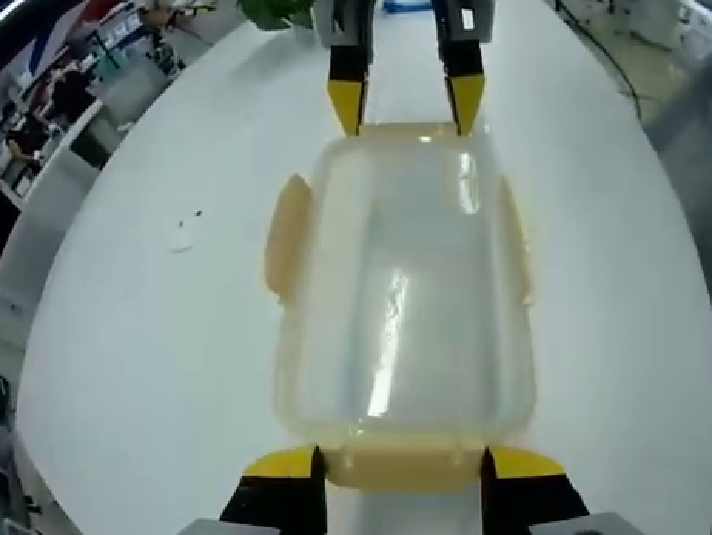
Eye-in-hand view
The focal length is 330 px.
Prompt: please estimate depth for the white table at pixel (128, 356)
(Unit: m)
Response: About 0.322 m from the camera.

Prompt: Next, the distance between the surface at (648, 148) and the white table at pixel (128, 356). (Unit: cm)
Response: Straight line: 70.2 cm.

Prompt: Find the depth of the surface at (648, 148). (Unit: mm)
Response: 269 mm, roughly.

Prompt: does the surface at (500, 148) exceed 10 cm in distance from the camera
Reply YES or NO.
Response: YES

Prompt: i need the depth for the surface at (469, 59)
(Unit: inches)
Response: Roughly 6.1 in from the viewpoint.

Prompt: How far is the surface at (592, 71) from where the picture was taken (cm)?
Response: Looks like 36.9 cm.

